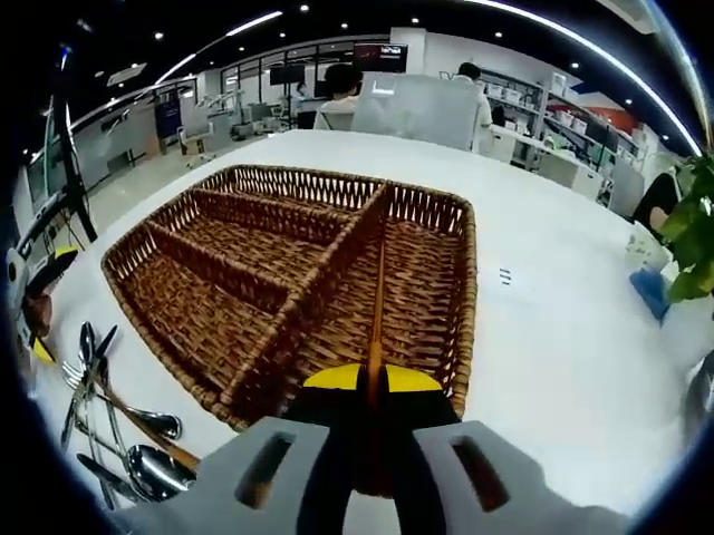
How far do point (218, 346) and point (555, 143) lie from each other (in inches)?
132.03

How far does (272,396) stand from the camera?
0.375 feet

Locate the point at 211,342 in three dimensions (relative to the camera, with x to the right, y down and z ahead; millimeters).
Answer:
(-117, 62, 138)

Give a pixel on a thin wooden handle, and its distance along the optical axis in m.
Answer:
(378,303), 0.167 m

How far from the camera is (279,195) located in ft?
1.00

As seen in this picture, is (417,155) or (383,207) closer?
(383,207)

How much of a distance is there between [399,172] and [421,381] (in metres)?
0.40

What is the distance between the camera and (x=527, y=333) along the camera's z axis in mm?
164

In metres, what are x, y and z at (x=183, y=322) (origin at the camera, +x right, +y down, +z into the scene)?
(-0.155, 0.053, 0.145)

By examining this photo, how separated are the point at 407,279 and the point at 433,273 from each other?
0.03 m

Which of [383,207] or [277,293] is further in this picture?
[383,207]

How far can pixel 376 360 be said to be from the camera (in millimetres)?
122

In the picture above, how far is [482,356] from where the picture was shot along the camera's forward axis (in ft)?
0.50

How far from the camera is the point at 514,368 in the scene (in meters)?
0.14

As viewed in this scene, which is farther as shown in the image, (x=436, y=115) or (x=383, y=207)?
(x=436, y=115)

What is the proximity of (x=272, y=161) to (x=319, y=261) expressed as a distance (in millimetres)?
426

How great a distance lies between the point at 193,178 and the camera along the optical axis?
1.336 ft

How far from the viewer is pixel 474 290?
13.4 centimetres
